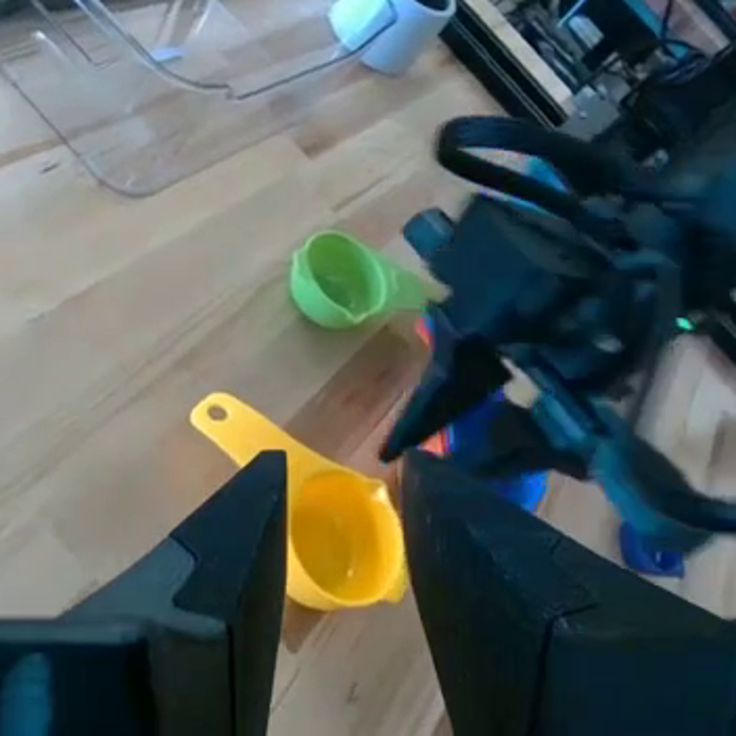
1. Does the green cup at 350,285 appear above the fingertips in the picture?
Yes
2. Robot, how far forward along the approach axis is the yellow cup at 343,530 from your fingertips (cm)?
22.2 centimetres
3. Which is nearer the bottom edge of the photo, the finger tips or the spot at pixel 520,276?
The finger tips
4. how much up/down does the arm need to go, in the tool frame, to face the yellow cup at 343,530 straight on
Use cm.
15.6 centimetres down
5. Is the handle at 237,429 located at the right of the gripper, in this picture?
No
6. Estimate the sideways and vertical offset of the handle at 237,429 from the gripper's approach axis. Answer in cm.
3.9 centimetres left / 9.6 centimetres down
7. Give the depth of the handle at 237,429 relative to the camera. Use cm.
35.3 centimetres
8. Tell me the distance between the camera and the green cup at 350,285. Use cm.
47.4 centimetres
